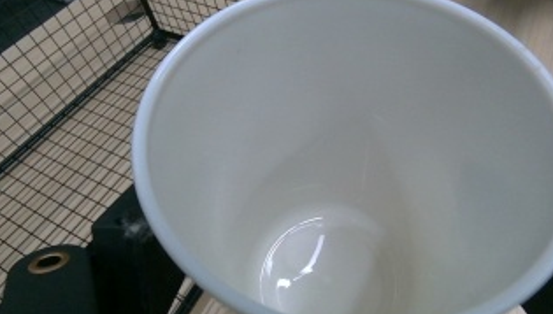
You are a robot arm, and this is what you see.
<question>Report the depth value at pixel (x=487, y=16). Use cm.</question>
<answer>about 35.9 centimetres</answer>
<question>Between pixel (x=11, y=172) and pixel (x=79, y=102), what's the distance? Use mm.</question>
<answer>about 80 millimetres</answer>
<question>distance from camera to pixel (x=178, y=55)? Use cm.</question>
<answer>about 6.2 centimetres</answer>
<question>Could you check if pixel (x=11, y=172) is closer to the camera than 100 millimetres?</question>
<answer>no</answer>
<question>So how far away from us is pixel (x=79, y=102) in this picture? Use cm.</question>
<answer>about 35.5 centimetres</answer>
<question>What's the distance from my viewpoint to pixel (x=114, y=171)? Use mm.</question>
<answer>about 304 millimetres</answer>
